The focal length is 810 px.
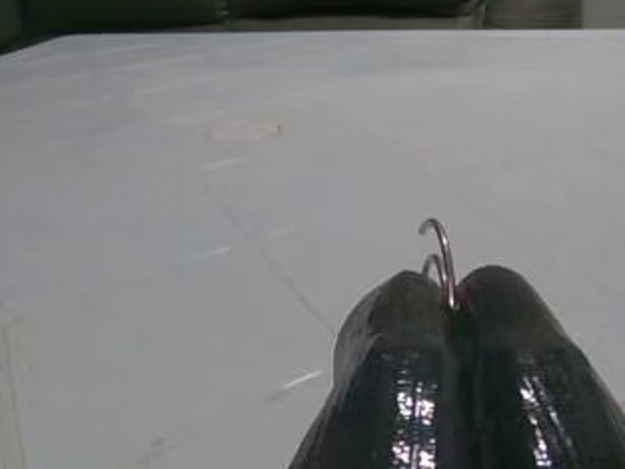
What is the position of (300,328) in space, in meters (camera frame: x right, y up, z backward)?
(-0.004, -0.034, -0.298)

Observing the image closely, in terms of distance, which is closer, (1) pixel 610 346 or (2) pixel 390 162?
(1) pixel 610 346

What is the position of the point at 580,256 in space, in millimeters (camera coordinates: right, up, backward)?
(113, -9, -330)

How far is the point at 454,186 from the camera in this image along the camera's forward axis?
1.377 feet

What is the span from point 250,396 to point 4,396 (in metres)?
0.08

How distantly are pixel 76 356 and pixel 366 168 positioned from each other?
216mm

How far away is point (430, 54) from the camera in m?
0.76

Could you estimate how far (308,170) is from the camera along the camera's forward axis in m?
0.47

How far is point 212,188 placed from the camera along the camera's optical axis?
44.9 centimetres

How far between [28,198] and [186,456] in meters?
0.27

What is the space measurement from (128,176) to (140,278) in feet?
0.48

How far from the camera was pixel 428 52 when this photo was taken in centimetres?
77.0

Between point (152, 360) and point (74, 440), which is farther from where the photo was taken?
point (152, 360)

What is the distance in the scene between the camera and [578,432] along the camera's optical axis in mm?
64

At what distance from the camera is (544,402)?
6.6 centimetres

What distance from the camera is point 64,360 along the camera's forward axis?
0.29 m

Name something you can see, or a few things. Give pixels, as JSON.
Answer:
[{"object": "thin metal hook", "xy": [434, 252]}]

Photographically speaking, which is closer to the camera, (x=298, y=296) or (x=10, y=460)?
(x=10, y=460)
